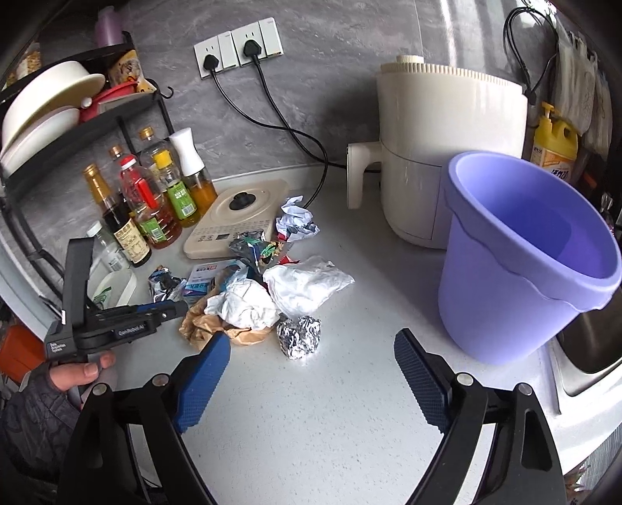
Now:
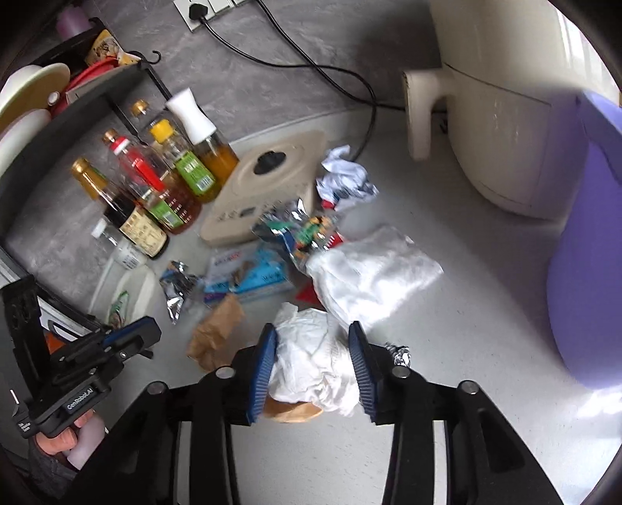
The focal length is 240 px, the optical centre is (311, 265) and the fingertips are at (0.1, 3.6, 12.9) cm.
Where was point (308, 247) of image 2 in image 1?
[267, 260]
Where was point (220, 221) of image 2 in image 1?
[200, 240]
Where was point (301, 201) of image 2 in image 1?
[263, 233]
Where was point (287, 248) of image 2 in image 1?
[254, 258]
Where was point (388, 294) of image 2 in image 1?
[316, 294]
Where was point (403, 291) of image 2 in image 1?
[326, 292]
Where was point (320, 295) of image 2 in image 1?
[272, 293]
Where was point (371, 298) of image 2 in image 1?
[304, 296]
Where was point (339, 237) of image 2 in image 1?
[287, 258]
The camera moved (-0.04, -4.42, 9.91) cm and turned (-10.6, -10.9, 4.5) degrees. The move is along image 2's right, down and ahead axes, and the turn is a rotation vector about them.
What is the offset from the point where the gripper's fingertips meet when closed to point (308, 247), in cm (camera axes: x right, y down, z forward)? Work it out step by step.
In image 1: (267, 260)
Lens distortion: small
Corrected for the turn = (267, 260) rotated by (10.6, 10.9, -4.5) degrees = (311, 217)
Parallax in y = 217 - 247 = -30 px
Pixels from centre = 217 - 265 = -48 px
Depth = (focal length · move down - pixels from centre · move ahead) / parallax = (240 · (-4.42) - (-48) · 9.91) / (-30) = (-1060.8 - (-475.68)) / (-30) = -585.12 / (-30) = 19.5 cm
Right of the camera = (x - centre x) · depth / focal length = (308 - 311) · 19.5 / 240 = -0.2 cm
Down from the camera = (y - centre y) · depth / focal length = (247 - 265) · 19.5 / 240 = -1.5 cm
Offset = (right, down, depth) - fingertips = (-0.2, -1.5, 19.5) - (0.1, 3.6, 12.9) = (-0.3, -5.1, 6.6) cm
If I closed now, would that point be between the fingertips? no
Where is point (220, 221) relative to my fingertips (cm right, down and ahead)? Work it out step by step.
In image 1: (200, 240)
Lens distortion: too large to triangulate
Estimated depth ≈ 31.0 cm
Right of the camera ≈ -12.5 cm
Down from the camera ≈ -6.1 cm
Offset = (right, down, depth) - fingertips = (-12.5, -6.1, 31.0) - (0.1, 3.6, 12.9) = (-12.6, -9.7, 18.1) cm
If I closed now, would that point be between the fingertips? no
